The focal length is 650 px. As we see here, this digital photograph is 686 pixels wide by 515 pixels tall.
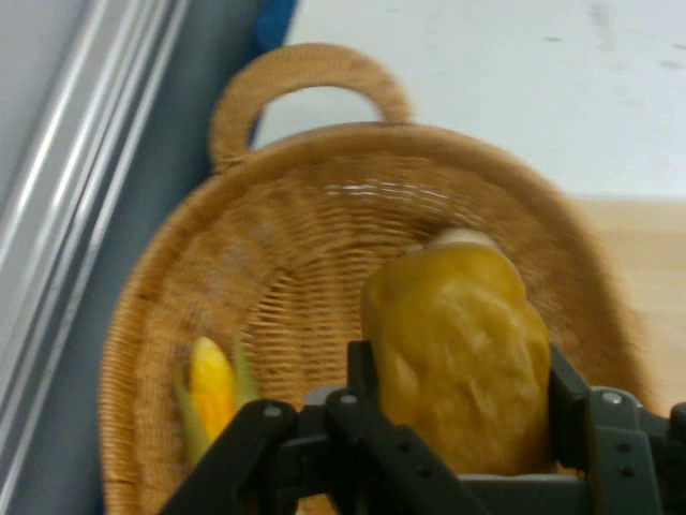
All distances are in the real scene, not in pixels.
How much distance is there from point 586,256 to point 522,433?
210 millimetres

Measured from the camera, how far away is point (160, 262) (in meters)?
0.365

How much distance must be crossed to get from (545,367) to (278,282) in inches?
10.15

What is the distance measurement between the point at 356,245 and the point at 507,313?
246mm

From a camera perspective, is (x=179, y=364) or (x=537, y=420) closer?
(x=537, y=420)

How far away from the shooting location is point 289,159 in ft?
1.228

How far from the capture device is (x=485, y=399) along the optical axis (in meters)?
0.149

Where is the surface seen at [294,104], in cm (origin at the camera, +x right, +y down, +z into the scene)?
(-3.2, -9.8, 41.7)

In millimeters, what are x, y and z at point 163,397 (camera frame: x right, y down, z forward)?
(-99, 77, 358)

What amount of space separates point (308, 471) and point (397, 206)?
27.6cm

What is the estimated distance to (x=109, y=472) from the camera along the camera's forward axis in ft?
1.019

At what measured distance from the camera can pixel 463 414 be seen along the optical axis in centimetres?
14.8

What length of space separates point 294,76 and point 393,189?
9.2 centimetres

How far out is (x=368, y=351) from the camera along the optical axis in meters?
0.166

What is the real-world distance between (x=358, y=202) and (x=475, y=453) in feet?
0.849

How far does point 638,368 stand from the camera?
306mm

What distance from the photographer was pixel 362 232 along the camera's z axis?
0.400 metres

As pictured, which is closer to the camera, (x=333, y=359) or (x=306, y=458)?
(x=306, y=458)

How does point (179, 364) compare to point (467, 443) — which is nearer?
point (467, 443)

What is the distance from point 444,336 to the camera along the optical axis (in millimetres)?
153

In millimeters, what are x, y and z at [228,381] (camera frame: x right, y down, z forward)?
(-64, 70, 363)
